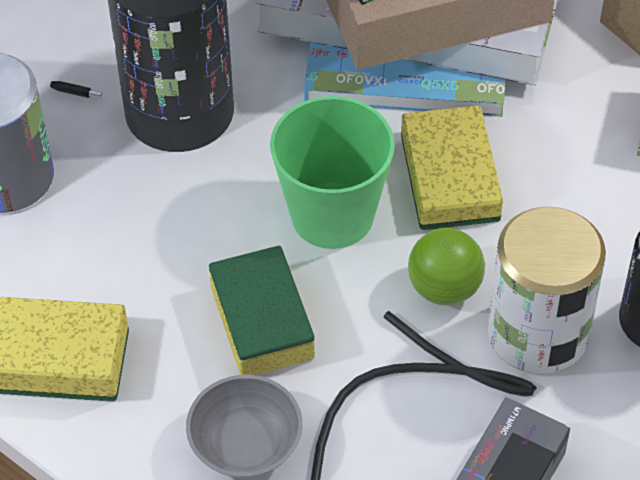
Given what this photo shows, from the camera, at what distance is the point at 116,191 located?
1409 millimetres

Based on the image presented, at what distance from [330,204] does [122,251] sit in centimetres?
17.3

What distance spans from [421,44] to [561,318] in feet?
0.91

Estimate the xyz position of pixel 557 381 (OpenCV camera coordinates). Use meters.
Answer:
(0.171, 0.102, 1.304)

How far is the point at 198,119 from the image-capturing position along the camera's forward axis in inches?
55.34

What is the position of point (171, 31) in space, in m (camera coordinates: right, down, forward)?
(-0.108, -0.152, 1.319)

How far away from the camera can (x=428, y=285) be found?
1.31 metres

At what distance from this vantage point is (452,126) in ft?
4.63

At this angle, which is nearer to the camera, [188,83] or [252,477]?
[252,477]

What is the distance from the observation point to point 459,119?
141.4 cm

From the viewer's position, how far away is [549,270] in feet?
4.03

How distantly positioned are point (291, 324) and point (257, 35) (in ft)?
1.02

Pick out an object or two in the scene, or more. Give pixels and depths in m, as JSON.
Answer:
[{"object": "ball", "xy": [446, 266], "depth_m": 1.301}, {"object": "sponge", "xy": [451, 167], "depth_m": 1.386}]

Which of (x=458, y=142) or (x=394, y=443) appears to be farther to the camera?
(x=458, y=142)

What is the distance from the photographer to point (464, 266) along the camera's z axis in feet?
4.28

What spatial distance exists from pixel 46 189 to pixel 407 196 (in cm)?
27.9

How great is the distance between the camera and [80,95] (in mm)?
1462

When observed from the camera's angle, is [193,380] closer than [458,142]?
Yes
